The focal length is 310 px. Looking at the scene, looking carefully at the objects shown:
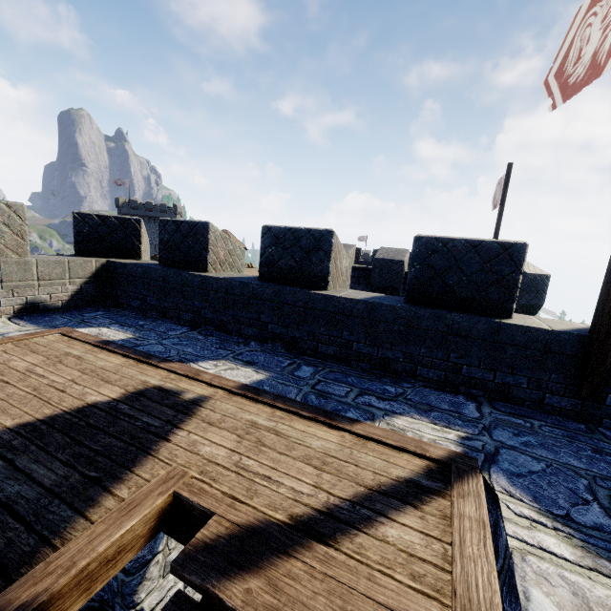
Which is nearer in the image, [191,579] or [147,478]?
[191,579]

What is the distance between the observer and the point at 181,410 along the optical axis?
3.05m

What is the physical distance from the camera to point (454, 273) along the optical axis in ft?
13.6

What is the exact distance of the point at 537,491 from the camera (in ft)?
7.83

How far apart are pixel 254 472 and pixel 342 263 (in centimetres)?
382

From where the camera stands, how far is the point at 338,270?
5.27 m

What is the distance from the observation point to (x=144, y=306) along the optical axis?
254 inches

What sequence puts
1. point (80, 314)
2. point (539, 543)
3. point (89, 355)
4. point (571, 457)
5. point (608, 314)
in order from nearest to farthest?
point (539, 543) < point (571, 457) < point (608, 314) < point (89, 355) < point (80, 314)

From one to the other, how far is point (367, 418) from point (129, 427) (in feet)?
7.43

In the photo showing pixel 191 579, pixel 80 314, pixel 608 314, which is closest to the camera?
pixel 191 579

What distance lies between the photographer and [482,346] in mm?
3875

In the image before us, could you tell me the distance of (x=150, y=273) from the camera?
6238 millimetres

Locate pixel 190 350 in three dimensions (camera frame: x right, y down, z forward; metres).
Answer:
(-1.74, 0.69, 4.63)

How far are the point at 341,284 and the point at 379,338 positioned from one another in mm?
1472

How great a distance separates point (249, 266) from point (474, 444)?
43014mm

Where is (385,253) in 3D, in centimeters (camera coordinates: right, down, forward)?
(362, -236, 1388)

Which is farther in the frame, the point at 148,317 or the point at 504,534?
the point at 148,317

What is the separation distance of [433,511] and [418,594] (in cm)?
62

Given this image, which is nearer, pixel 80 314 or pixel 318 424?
pixel 318 424

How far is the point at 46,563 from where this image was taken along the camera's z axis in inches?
58.5

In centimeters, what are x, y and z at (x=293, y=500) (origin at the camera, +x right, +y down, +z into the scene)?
(-8, 134, 209)

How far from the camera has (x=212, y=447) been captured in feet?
8.36

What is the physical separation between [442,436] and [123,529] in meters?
2.69
